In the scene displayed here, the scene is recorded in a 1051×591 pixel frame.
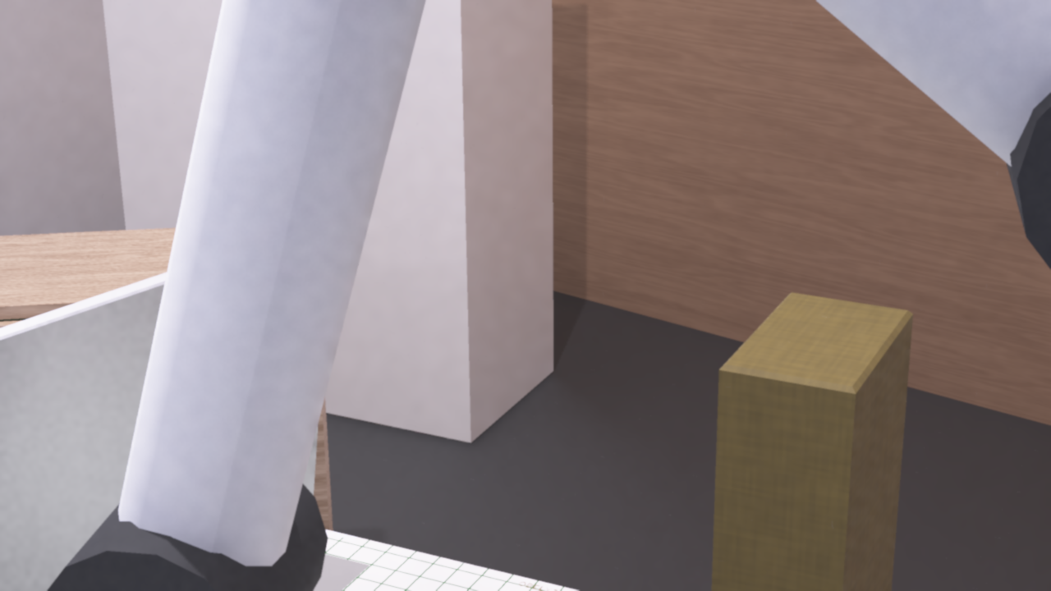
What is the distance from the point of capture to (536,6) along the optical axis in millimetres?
2829

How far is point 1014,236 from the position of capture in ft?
9.32

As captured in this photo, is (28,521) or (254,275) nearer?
(254,275)

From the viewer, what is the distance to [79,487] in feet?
2.55

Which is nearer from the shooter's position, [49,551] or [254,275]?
[254,275]

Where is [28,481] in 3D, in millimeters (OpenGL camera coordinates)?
(-221, -83, -752)

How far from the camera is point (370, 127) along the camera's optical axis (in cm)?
55.4

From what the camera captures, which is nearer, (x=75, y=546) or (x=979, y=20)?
(x=979, y=20)

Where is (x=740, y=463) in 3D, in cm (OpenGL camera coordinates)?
(17.4, -13.6, -137.3)

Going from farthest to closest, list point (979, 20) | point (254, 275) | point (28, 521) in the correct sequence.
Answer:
point (28, 521), point (254, 275), point (979, 20)

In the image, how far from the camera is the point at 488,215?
278.1 cm

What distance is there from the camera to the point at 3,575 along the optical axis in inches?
30.04

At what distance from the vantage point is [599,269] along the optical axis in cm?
342.9

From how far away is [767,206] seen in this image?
3.13 meters

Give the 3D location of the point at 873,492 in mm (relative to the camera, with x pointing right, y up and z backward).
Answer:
(292, -165, -1421)

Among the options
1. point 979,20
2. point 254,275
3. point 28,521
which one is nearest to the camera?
point 979,20

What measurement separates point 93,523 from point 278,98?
13.06 inches

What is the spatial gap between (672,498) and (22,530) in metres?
1.97

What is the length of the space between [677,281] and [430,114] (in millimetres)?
823

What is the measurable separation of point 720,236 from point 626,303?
284 mm

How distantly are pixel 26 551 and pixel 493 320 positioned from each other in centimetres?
209.9

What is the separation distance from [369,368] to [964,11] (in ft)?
8.00

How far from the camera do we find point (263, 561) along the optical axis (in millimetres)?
623
